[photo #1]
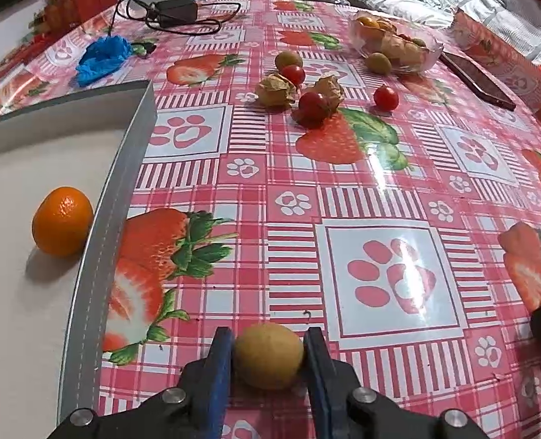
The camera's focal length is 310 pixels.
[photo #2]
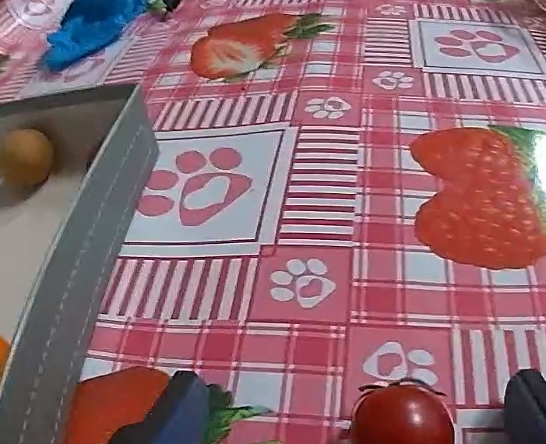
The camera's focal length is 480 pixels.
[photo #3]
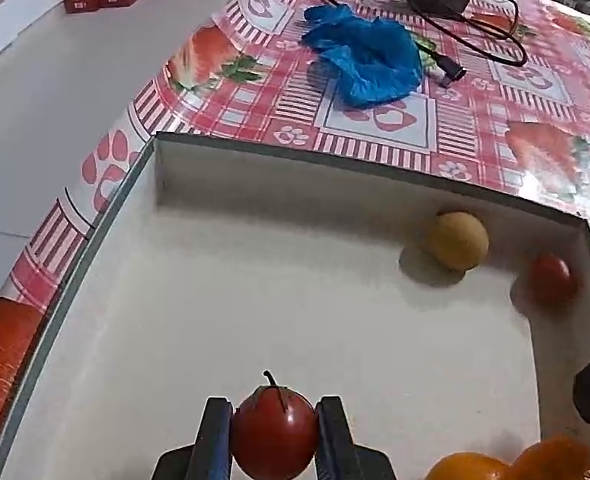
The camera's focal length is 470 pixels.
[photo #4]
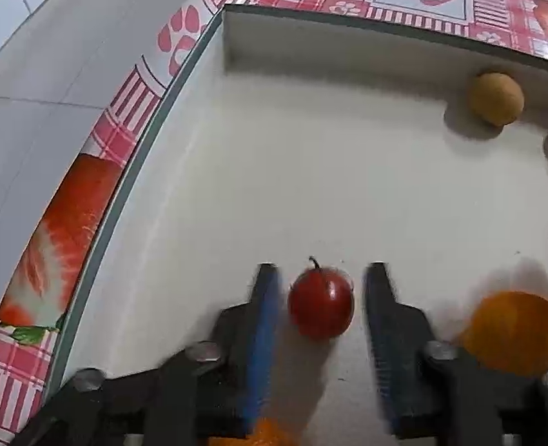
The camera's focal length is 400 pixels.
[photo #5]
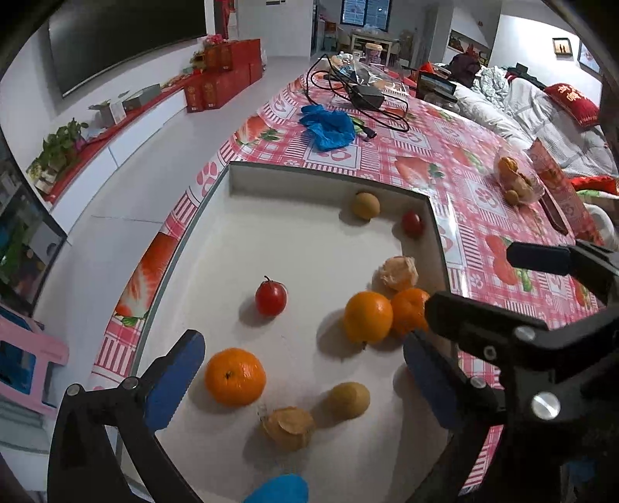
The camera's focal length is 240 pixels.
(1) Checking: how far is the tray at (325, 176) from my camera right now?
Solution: ~0.221 m
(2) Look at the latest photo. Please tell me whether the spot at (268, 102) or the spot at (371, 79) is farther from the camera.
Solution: the spot at (371, 79)
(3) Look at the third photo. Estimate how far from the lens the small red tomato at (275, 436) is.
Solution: ~0.102 m
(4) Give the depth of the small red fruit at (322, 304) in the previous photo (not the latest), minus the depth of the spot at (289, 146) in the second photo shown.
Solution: -0.070 m
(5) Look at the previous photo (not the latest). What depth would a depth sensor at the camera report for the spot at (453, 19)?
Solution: ~0.215 m
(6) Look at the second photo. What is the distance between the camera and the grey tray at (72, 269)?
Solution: ~0.133 m
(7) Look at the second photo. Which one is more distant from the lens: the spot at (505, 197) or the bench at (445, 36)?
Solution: the bench at (445, 36)
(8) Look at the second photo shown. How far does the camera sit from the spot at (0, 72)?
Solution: ~0.323 m
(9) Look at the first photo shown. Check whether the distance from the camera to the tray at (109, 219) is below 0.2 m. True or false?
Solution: true
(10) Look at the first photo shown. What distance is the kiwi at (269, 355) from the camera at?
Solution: ~0.098 m
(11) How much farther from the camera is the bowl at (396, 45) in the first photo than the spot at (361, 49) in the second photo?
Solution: 0.050 m
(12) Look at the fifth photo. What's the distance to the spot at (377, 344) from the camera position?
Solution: ~0.164 m
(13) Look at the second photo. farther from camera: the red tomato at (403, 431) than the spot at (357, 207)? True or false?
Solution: false
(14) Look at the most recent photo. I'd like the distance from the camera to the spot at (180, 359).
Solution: ~0.082 m
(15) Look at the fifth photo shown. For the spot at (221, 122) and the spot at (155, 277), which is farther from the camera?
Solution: the spot at (221, 122)
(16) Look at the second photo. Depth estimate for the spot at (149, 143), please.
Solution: ~0.194 m
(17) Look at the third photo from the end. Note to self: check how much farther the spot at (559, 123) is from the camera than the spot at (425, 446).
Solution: ~0.161 m
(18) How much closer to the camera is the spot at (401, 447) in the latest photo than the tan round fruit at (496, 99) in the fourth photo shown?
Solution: 0.036 m
